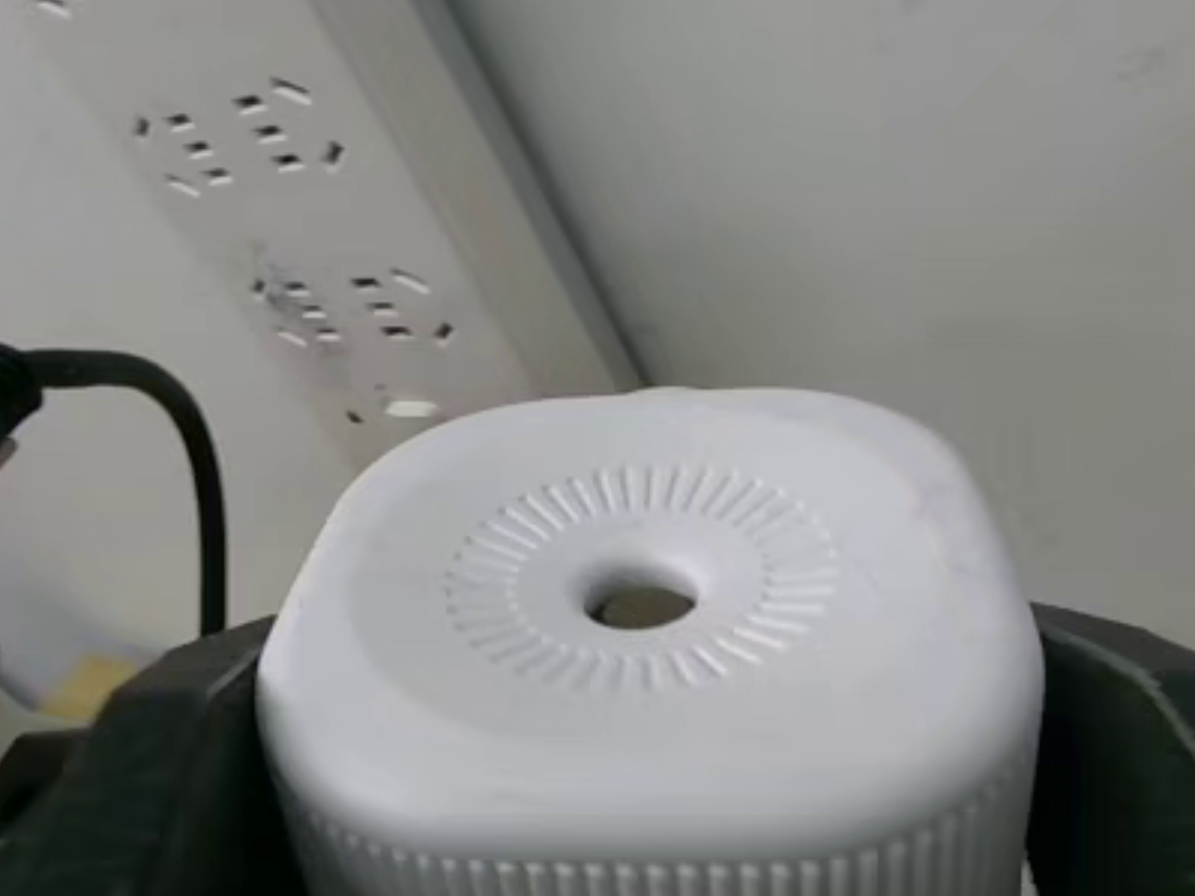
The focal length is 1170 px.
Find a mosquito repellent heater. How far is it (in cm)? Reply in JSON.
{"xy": [651, 687], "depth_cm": 7.8}
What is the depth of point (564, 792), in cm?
7.0
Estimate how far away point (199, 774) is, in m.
0.073
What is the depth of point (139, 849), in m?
0.066
